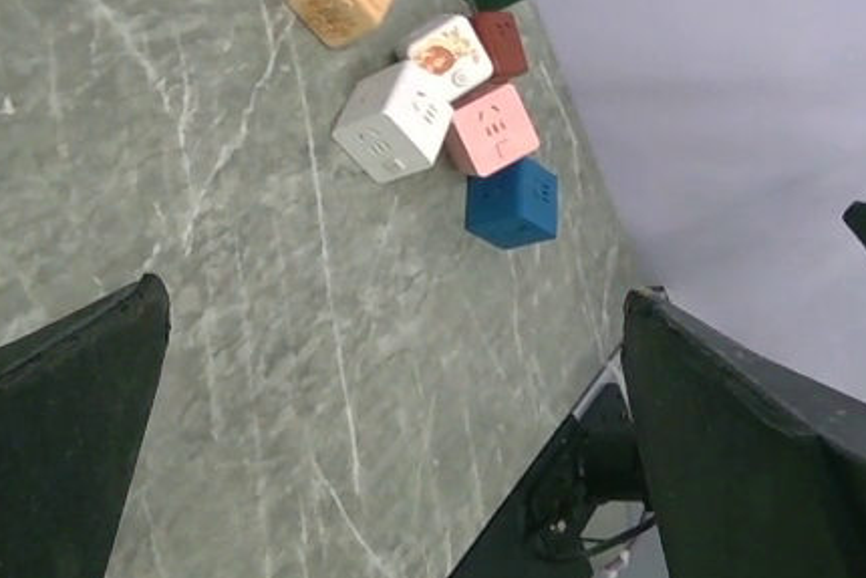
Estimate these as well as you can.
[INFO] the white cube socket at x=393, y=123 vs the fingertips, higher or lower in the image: higher
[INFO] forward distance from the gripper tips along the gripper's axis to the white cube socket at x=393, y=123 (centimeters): 31.9
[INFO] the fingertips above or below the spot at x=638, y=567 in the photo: above
